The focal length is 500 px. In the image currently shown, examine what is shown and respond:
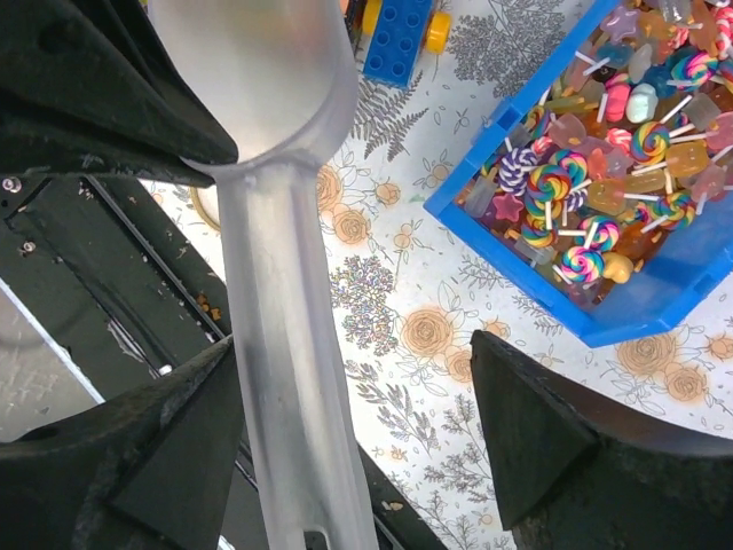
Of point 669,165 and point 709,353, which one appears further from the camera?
point 709,353

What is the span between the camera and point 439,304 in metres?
0.40

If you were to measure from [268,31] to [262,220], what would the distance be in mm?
56

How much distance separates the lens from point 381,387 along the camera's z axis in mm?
418

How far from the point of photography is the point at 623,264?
329 mm

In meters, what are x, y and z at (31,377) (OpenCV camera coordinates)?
(-0.312, 0.095, 0.453)

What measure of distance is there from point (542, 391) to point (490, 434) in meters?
0.04

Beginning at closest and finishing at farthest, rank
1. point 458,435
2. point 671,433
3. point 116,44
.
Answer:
1. point 671,433
2. point 116,44
3. point 458,435

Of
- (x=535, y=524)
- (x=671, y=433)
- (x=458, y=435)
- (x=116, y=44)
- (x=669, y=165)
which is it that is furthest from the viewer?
(x=458, y=435)

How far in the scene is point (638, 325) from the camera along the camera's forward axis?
291 millimetres

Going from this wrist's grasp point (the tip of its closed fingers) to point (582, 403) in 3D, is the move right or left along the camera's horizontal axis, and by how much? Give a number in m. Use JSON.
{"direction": "right", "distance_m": 0.040}

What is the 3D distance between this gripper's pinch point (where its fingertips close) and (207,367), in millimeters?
51

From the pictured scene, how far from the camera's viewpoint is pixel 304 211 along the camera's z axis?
14.0cm

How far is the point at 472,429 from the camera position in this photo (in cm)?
41.5

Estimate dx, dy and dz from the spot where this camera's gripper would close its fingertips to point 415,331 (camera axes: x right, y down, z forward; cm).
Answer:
(4.2, 2.7, 25.9)

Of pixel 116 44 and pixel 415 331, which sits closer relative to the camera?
pixel 116 44

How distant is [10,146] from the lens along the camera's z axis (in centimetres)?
9.8

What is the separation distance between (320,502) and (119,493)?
65 mm

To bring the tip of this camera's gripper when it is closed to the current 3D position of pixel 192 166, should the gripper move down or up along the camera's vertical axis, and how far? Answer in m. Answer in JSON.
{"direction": "up", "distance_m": 0.052}

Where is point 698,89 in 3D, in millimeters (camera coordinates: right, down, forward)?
(208, -116, 311)

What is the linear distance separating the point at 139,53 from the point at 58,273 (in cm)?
37.8

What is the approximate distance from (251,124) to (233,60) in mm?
21

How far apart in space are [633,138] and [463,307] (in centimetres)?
17.0

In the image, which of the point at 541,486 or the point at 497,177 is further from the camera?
the point at 497,177

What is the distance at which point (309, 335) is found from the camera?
0.431ft

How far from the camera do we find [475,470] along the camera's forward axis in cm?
41.9

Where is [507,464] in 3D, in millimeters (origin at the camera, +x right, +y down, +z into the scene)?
(32, 42, 110)
